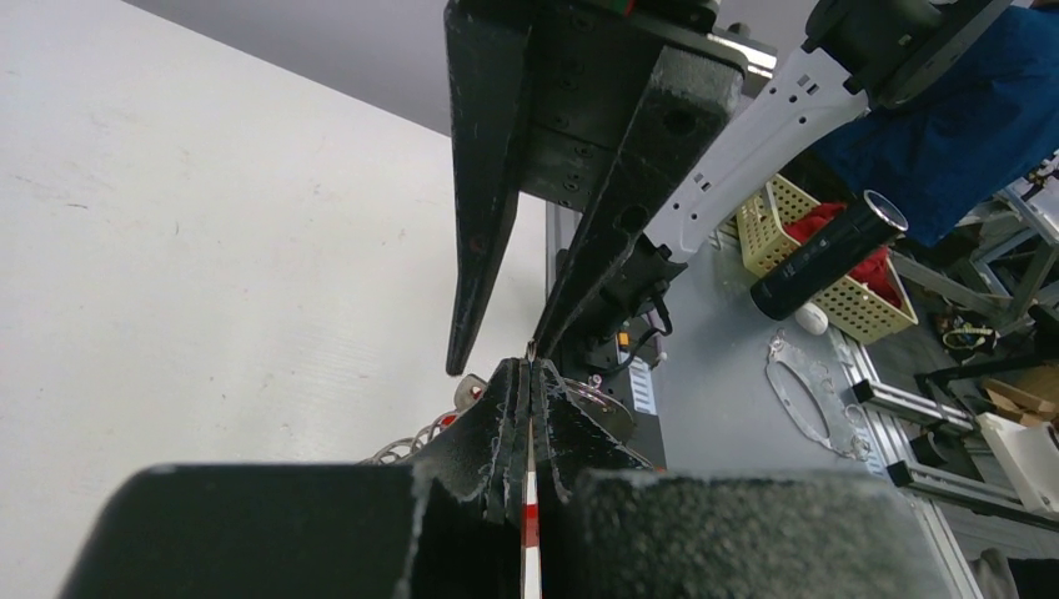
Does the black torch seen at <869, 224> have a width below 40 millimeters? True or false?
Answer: false
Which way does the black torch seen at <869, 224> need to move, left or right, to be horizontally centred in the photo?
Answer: left
